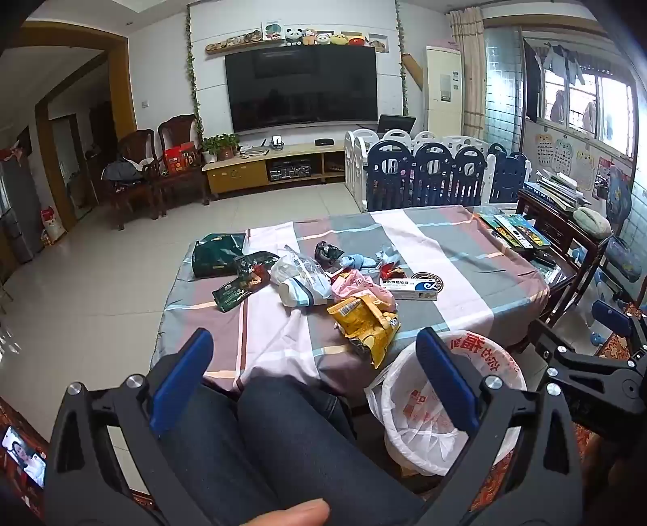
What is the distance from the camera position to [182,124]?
7.510ft

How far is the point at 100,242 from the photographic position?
6.825 feet

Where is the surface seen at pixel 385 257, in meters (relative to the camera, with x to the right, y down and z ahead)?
(0.178, -0.005, 0.598)

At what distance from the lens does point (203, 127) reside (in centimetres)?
236.1

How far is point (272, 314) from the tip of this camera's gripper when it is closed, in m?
0.395

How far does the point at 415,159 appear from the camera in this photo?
163.5cm

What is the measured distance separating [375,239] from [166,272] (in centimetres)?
148.6

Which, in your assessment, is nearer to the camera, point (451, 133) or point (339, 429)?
point (339, 429)

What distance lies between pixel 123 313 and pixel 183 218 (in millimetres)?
1256

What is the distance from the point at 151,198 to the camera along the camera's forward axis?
2222 mm

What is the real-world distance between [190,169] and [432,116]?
2.703m

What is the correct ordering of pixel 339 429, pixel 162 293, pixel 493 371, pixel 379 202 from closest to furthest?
pixel 339 429, pixel 493 371, pixel 162 293, pixel 379 202

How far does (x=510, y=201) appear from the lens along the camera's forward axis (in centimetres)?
185.4

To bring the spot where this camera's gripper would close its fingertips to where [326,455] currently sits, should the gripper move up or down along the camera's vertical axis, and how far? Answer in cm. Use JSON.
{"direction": "down", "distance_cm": 19.8}

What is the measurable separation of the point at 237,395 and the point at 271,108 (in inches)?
108.80

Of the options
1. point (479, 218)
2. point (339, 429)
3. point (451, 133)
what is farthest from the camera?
point (451, 133)

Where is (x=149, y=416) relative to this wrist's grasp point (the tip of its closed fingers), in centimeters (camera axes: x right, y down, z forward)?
(-5.3, 1.6, -7.5)

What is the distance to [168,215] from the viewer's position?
2.354 metres

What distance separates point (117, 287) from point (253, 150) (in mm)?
1905

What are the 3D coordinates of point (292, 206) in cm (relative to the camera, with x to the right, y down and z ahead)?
(-18.8, -46.8, 215.9)

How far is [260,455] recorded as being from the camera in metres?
0.241

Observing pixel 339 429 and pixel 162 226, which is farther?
pixel 162 226

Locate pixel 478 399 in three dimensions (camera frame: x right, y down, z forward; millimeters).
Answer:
(55, 46, 59)

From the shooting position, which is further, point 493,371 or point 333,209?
point 333,209

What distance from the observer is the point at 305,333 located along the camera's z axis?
465 millimetres

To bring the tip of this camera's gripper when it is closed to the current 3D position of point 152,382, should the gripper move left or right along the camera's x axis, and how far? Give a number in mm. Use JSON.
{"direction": "left", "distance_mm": 59}

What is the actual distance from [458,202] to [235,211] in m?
2.027
